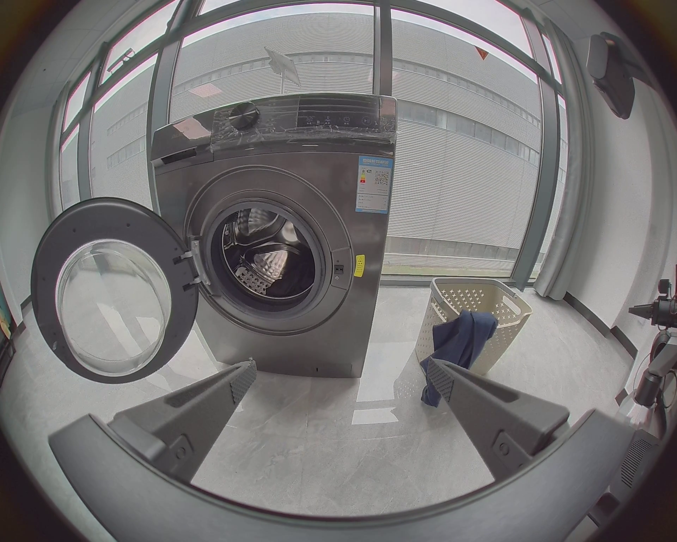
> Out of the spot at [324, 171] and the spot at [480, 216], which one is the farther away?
The spot at [480, 216].
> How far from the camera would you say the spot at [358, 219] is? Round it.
About 37 centimeters.
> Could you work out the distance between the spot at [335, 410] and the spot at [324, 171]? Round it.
About 69 centimeters.
